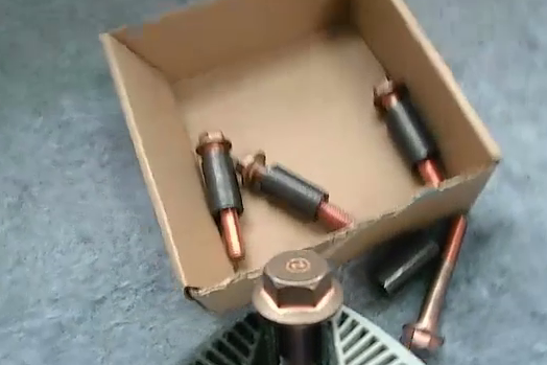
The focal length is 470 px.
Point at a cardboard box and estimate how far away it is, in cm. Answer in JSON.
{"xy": [276, 69], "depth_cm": 30.2}
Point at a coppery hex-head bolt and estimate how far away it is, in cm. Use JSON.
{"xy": [296, 294], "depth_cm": 11.5}
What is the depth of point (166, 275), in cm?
26.0
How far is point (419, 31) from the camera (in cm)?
24.0
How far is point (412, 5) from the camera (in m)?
0.313
